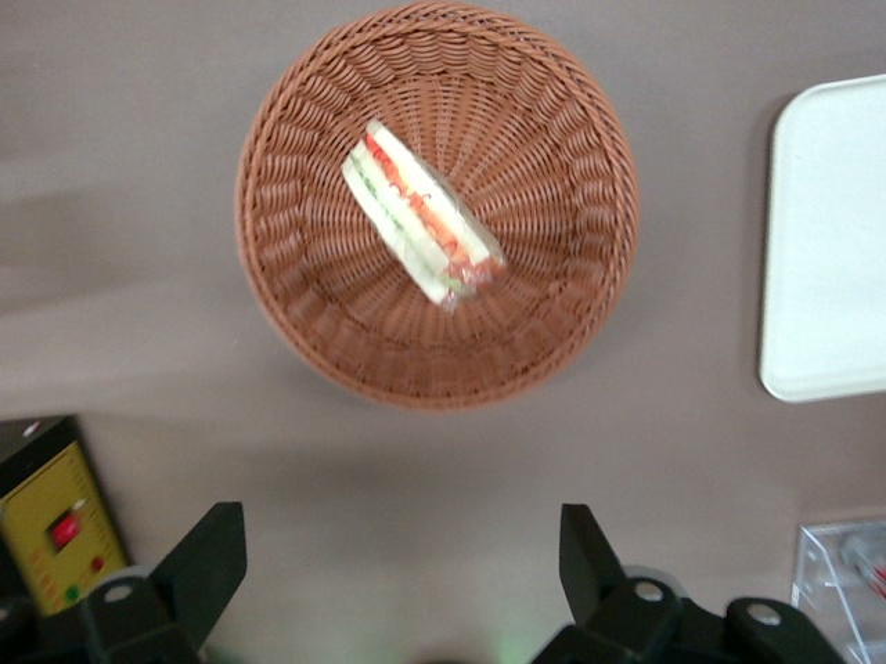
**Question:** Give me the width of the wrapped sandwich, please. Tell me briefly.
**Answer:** Roughly 5.6 cm.

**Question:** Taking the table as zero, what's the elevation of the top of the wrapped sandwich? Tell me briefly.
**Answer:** It reaches 13.4 cm.

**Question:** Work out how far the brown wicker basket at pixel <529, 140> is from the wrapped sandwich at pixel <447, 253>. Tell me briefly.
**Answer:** Somewhere around 14.2 cm.

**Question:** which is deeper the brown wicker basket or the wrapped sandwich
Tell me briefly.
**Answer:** That's the brown wicker basket.

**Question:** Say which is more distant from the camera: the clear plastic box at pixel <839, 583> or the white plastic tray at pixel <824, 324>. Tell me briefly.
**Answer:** That would be the clear plastic box.

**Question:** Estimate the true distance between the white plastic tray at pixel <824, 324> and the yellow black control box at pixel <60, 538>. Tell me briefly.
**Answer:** ~69.8 cm

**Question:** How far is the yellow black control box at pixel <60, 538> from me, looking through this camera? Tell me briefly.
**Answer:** Close to 46.5 cm.

